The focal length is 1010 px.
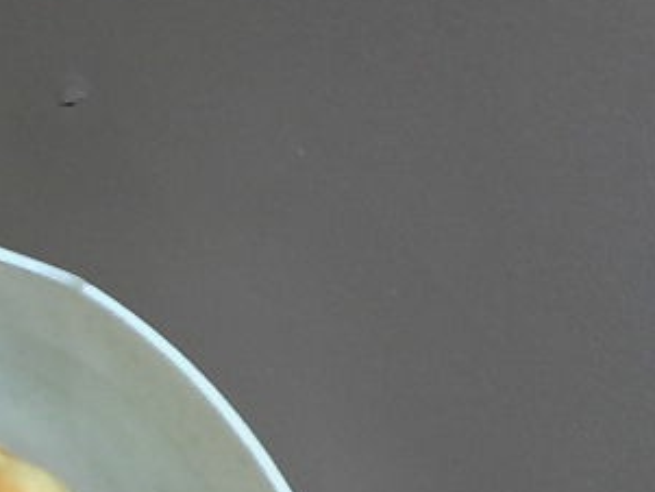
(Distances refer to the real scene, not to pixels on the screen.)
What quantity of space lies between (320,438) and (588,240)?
6.2cm

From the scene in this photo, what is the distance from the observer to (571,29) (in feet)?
0.61

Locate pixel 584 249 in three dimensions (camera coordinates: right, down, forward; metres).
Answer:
(0.047, 0.000, 0.187)

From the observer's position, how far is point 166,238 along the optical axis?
198mm

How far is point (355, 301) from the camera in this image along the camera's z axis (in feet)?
0.63

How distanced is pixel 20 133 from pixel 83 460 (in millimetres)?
65

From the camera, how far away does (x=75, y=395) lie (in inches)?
7.43

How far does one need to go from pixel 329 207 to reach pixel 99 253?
0.155 ft

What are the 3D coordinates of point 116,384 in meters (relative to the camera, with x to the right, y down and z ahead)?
(-0.038, 0.025, 0.184)

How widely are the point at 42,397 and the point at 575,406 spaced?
98 millimetres

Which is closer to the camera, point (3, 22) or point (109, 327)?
point (109, 327)

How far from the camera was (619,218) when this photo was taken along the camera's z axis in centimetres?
18.6

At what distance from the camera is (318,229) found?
19.4 cm

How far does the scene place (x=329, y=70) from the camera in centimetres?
19.2

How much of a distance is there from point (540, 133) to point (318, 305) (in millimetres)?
53

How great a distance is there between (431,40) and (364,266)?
0.04 metres

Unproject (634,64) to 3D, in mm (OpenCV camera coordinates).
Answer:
(56, -33, 185)

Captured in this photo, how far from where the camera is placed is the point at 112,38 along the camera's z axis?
19.8cm

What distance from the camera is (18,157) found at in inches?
7.92

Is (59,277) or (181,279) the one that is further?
(181,279)
